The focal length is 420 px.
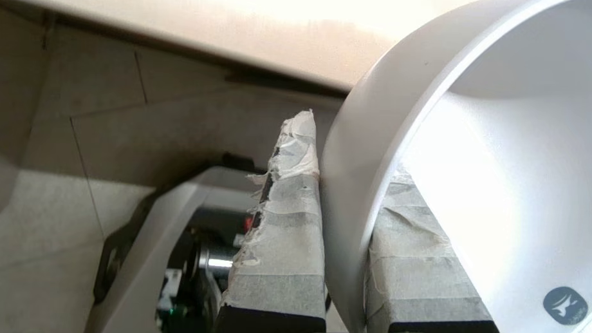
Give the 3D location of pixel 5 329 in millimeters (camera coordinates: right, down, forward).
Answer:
(-743, 416, 1074)

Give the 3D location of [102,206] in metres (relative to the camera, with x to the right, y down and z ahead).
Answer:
(-0.504, 0.104, 1.091)

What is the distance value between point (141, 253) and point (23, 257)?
0.372 m

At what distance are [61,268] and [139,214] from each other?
1.152ft

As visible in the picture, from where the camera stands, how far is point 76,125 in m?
1.024

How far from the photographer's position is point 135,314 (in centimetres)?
93.9

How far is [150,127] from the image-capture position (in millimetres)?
1090

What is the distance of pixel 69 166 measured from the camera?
1040 mm

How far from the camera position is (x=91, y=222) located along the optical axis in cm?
108.9

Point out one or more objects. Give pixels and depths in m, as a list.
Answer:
- dish (536, 174): 0.148 m

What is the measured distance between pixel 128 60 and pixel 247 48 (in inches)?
35.80

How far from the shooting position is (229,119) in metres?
1.163

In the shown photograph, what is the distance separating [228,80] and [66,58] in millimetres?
392

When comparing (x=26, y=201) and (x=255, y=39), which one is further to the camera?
(x=26, y=201)

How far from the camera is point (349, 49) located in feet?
0.861

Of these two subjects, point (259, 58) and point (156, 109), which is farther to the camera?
point (156, 109)

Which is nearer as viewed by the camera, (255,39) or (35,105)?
(255,39)

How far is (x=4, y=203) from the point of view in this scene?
94.6cm
